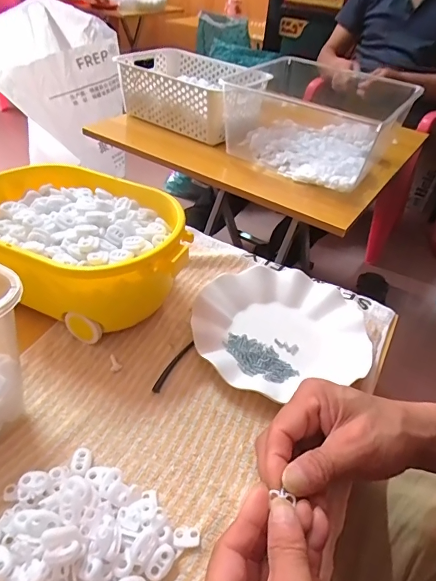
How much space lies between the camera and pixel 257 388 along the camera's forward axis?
1.209 feet

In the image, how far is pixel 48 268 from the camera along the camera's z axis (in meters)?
0.346

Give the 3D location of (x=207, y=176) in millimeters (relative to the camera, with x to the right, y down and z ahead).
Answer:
(-20, -210, 740)

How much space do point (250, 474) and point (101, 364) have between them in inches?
6.82

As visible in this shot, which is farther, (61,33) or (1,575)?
(61,33)

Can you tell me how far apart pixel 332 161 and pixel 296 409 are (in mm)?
604

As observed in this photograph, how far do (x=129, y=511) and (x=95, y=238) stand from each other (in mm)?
237

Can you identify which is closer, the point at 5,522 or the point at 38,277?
the point at 5,522

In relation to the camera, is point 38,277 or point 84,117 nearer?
point 38,277

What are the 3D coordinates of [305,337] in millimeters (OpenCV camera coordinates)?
(95, 51, 434)

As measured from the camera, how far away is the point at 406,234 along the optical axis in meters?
1.494

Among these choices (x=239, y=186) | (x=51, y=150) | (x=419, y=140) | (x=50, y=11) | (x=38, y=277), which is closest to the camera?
(x=38, y=277)

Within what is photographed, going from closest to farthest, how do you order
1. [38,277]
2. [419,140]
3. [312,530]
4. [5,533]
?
[312,530]
[5,533]
[38,277]
[419,140]

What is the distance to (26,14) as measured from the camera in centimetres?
115.1

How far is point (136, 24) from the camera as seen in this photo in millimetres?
2149

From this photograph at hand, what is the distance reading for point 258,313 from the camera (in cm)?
46.2

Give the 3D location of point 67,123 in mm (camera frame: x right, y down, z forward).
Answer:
(-457, -506, 1220)

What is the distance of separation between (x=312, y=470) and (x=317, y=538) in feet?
0.126

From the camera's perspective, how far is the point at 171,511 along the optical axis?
300mm

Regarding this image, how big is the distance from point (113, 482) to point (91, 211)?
255 millimetres

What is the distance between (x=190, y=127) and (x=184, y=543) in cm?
76.2

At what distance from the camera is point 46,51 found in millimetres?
1242

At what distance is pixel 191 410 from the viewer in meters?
0.366
